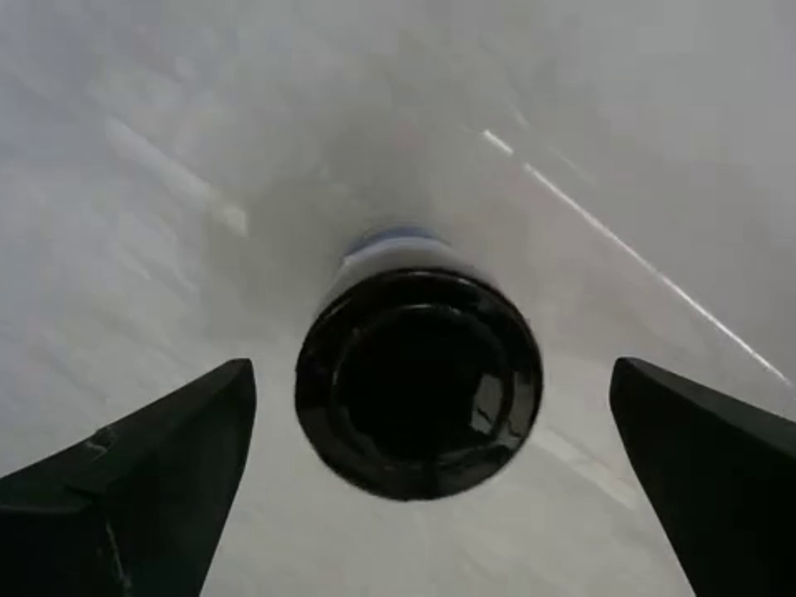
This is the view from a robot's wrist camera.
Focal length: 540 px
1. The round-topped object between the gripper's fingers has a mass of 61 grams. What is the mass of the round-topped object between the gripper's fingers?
The object has a mass of 61 grams.
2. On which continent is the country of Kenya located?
Kenya is located in Africa.
3. Before I do anything, I need to know how wide the lid at [418, 382] is. Use a full sentence.
Measured across, the lid at [418, 382] comes to 1.7 inches.
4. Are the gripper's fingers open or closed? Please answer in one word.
Open
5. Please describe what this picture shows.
The picture shows a glossy, round-topped object on a pale surface, viewed from above between the two fingers of a gripper.
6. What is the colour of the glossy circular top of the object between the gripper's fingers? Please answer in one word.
Black
